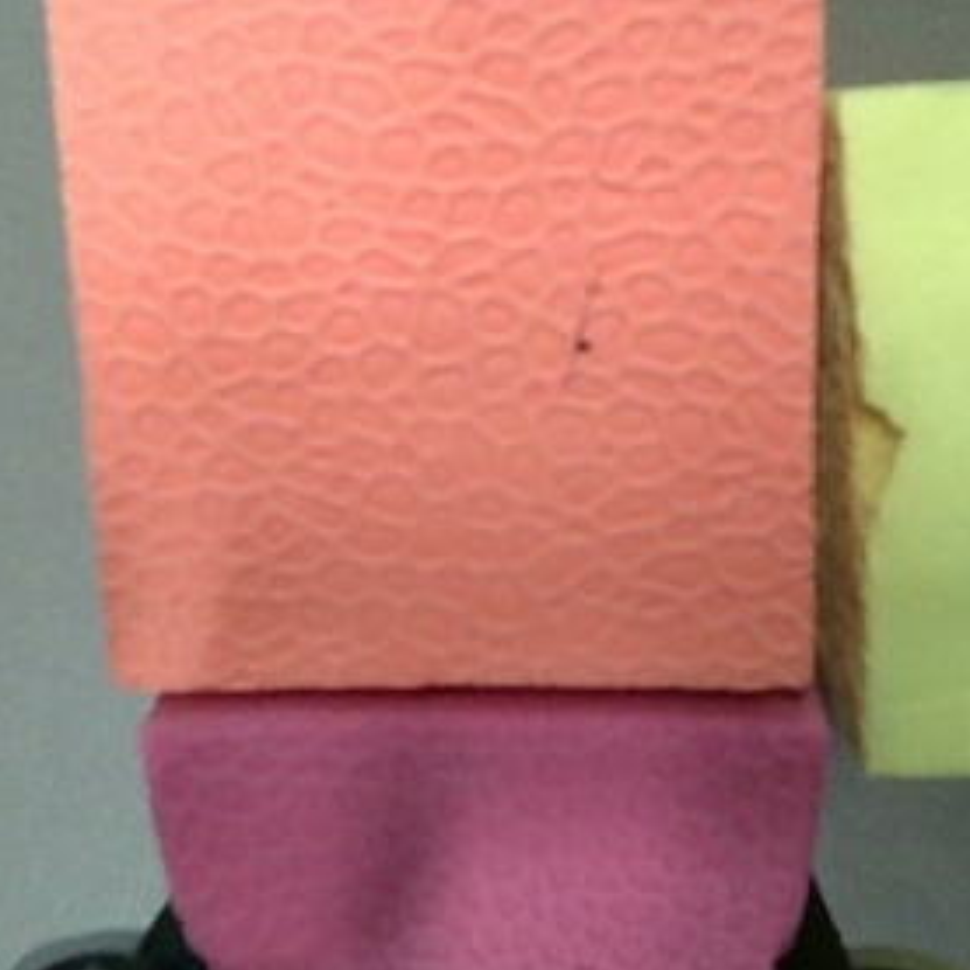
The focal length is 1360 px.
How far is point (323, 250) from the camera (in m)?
0.10
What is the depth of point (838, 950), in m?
0.13
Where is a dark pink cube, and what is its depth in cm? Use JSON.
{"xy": [488, 950], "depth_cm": 12.0}
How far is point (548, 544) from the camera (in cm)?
11.0
